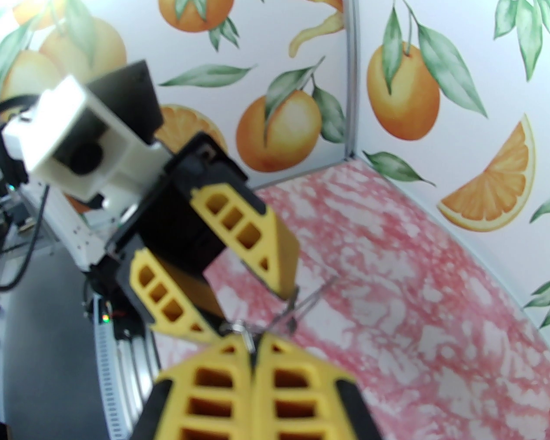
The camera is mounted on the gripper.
<question>What is the distance between the camera and point 285,250?</question>
<answer>It's roughly 0.130 m from the lens.</answer>
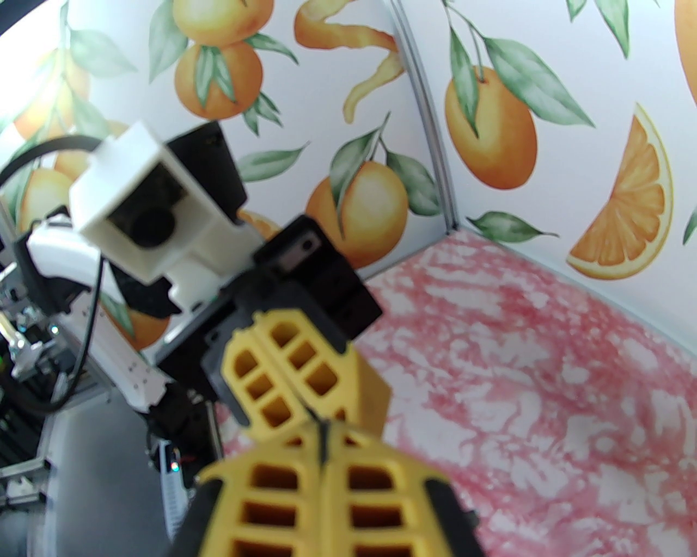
<question>What is the distance between the camera and point 576,124?</question>
<answer>It's roughly 0.447 m from the lens.</answer>
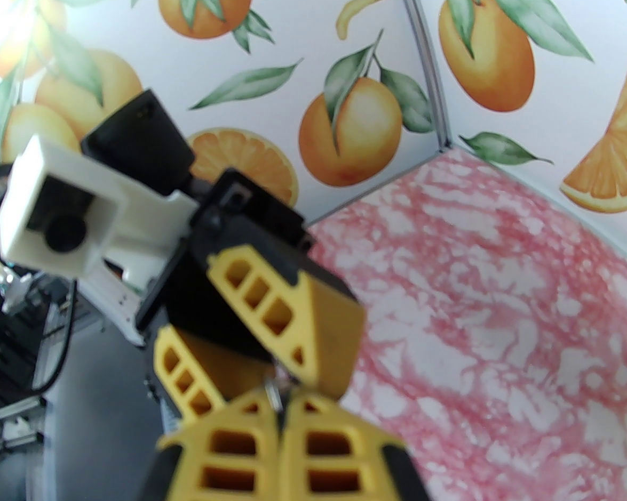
<question>What is the distance between the camera and point 334,285?</question>
<answer>It's roughly 0.122 m from the lens.</answer>
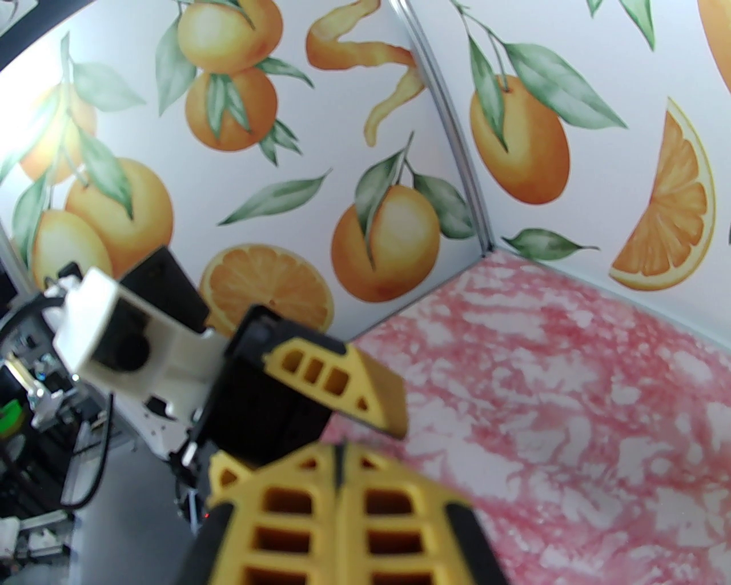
<question>What is the distance between the camera and point 159,296?</question>
<answer>It's roughly 0.215 m from the lens.</answer>
